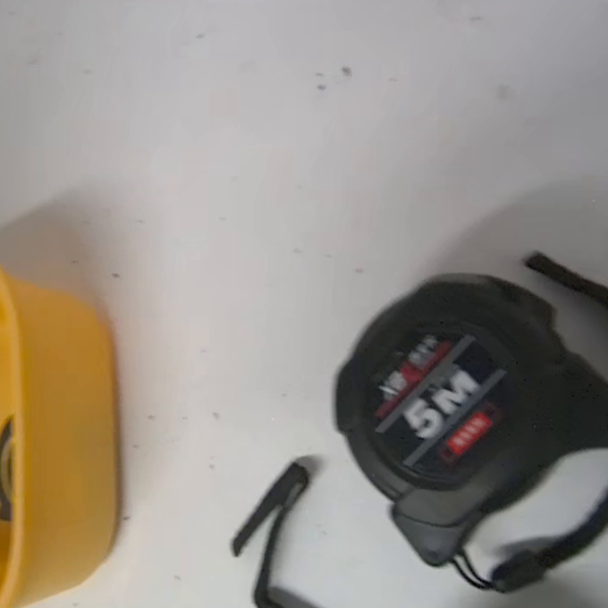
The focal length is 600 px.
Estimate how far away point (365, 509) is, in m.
0.23
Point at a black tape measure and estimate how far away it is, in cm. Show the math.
Location: (467, 399)
Edges: (430, 281), (595, 536)
Size in the image = √((595 - 430)² + (536 - 281)²) = 304 px
Actual size ≈ 8.7 cm
Distance from the camera = focal length × actual size / size in the image = 600 × 8.7 / 304 = 17.2 cm
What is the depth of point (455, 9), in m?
0.22
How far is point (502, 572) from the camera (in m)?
0.18
